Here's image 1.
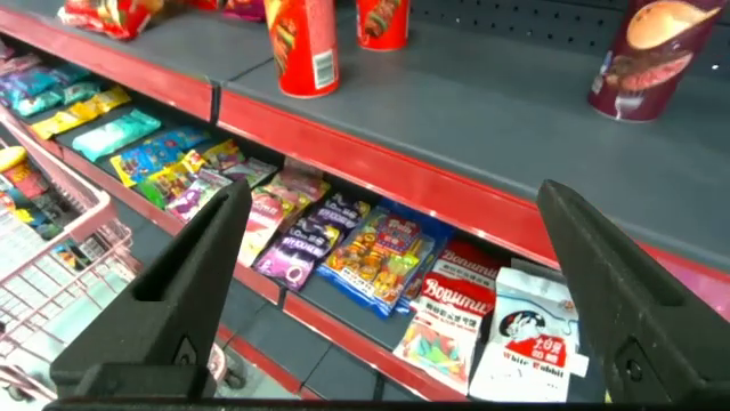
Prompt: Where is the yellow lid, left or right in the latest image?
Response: left

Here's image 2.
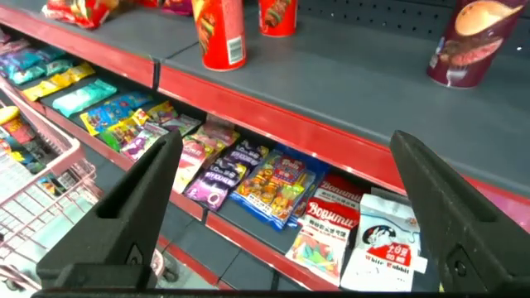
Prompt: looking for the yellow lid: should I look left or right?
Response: left

